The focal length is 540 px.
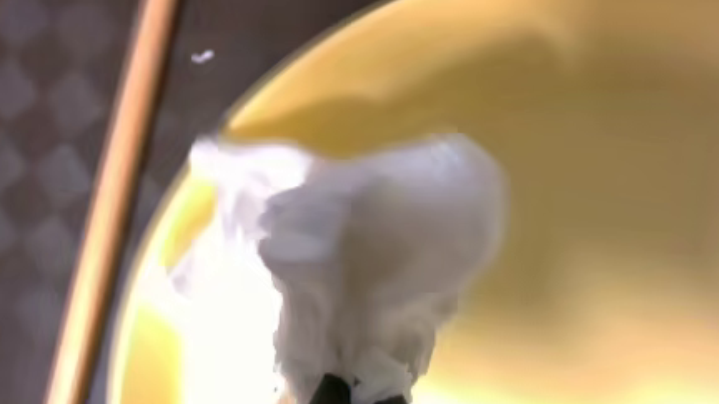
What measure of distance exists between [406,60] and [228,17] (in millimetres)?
46

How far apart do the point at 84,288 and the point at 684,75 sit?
152 millimetres

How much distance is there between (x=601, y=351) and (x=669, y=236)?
0.099 ft

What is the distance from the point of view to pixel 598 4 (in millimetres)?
113

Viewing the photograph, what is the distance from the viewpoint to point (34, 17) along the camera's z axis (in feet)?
0.450

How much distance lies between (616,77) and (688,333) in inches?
2.36

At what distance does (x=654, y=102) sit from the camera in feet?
0.394

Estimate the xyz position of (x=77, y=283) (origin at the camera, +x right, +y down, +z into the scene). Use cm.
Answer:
(-7.4, 2.1, 13.9)

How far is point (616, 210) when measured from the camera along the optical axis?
0.403 ft

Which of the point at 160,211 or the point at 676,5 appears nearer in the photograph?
the point at 676,5

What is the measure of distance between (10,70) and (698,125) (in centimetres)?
16.7

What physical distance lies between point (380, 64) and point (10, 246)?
109 millimetres

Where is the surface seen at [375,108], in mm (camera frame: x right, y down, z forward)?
(3, -21, 123)

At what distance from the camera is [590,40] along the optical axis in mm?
117

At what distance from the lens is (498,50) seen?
0.119 meters

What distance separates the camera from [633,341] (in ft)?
0.406

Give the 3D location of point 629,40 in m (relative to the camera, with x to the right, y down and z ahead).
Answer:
(0.057, -0.034, 0.116)

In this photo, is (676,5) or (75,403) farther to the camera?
(75,403)

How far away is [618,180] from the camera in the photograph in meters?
0.122

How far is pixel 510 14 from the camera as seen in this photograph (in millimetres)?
114
